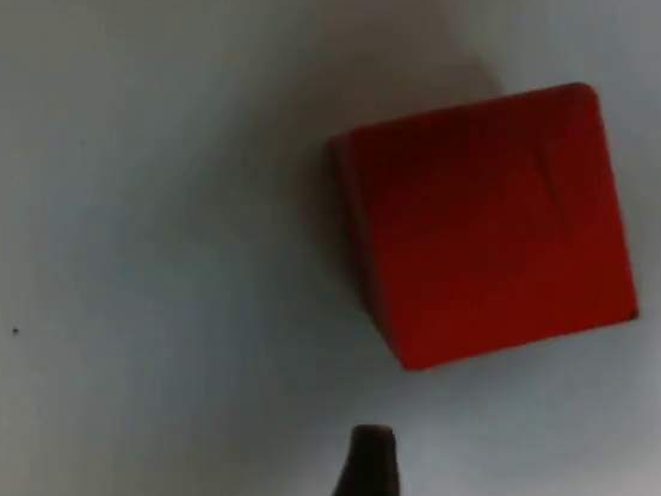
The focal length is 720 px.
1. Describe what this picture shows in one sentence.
A red cube sits on a plain pale grey surface, with a dark, blurry tip poking in at the bottom edge.
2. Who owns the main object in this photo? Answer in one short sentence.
I can't tell who owns it from the photo.
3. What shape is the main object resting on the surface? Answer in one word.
Cube
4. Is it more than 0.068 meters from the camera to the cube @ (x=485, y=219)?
yes
